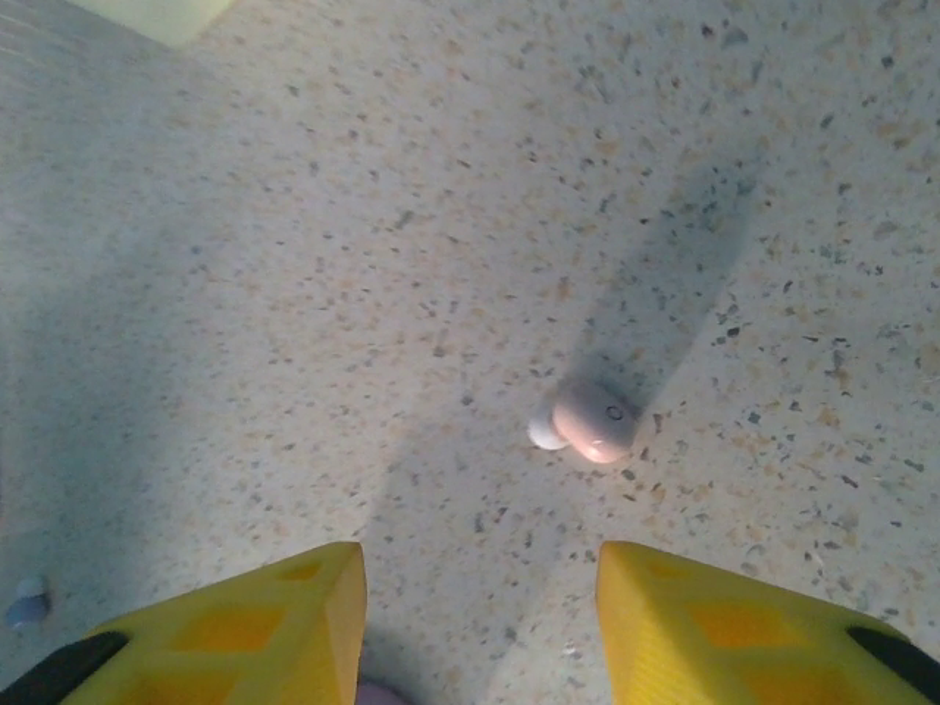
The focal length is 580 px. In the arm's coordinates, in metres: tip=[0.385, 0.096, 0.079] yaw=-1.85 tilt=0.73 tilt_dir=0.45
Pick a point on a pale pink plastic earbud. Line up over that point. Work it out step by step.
Pale pink plastic earbud: pixel (585, 419)
Going straight down, the gripper lands at: (607, 504)
Gap right in the picture: about -0.001 m
Gap up in the picture: about 0.022 m
Picture right, in the arm's axes = (cos(yaw), sin(yaw)) = (cos(-1.85), sin(-1.85)) = (-0.276, -0.961)
Picture up, in the arm's axes = (-sin(yaw), cos(yaw)) = (0.961, -0.276)
Move = gap right * picture right + gap up * picture up = -0.001 * (-0.276, -0.961) + 0.022 * (0.961, -0.276) = (0.021, -0.005) m
New position = tip + move = (0.385, 0.096) + (0.021, -0.005) = (0.406, 0.091) m
Distance to move = sqrt(0.021^2 + (-0.005)^2) = 0.022 m
Lined up before the move (within 0.02 m)? 0.022 >= 0.02, so no
